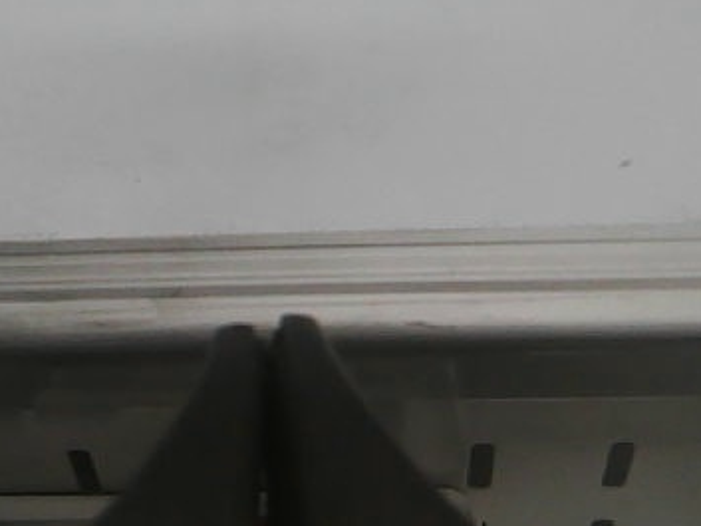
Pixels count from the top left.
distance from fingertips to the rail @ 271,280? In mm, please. 61 millimetres
